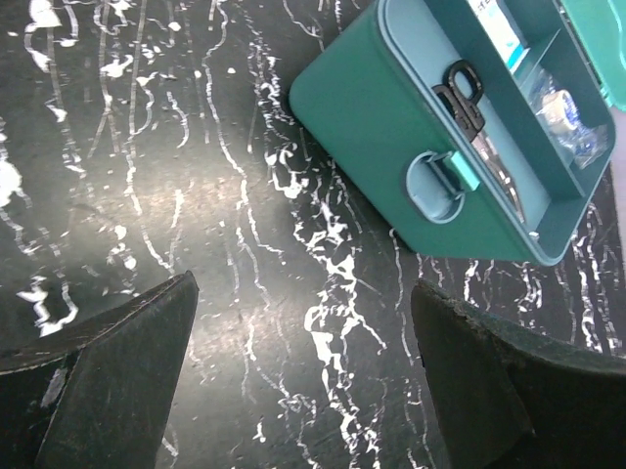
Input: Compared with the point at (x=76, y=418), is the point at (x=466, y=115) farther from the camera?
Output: Yep
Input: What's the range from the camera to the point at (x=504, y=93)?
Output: Estimated at 26.5 centimetres.
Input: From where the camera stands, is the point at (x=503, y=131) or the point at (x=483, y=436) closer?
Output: The nearer one is the point at (x=483, y=436).
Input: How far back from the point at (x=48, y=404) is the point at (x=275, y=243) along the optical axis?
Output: 24.2 centimetres behind.
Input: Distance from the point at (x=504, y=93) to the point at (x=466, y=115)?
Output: It's about 3.6 centimetres.
